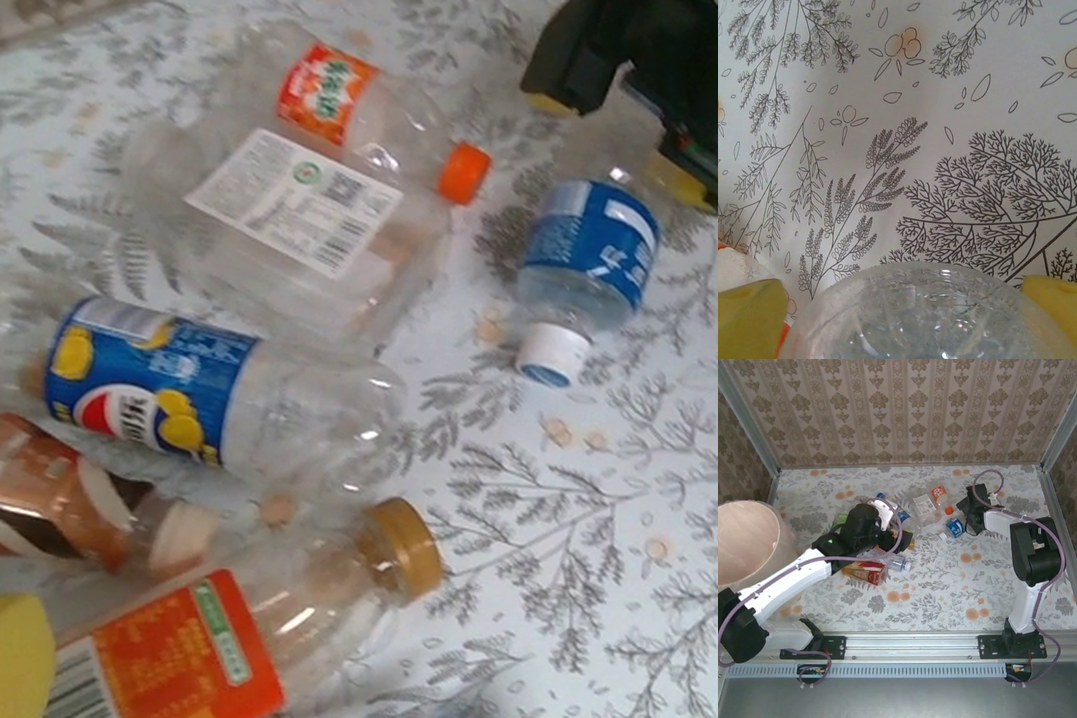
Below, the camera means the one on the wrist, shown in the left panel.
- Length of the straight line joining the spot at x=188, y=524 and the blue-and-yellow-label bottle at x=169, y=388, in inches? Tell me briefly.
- Around 2.1 inches, point to point.
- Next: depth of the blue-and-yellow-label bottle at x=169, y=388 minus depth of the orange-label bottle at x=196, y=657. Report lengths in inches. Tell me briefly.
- Looks like 2.0 inches.
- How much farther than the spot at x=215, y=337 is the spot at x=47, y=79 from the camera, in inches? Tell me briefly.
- The gap is 6.2 inches.
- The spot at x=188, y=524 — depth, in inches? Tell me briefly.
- I'd say 11.2 inches.
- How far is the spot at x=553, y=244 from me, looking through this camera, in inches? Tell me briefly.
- About 12.6 inches.
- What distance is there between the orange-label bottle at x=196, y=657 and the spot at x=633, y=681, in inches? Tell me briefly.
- I'd say 6.8 inches.
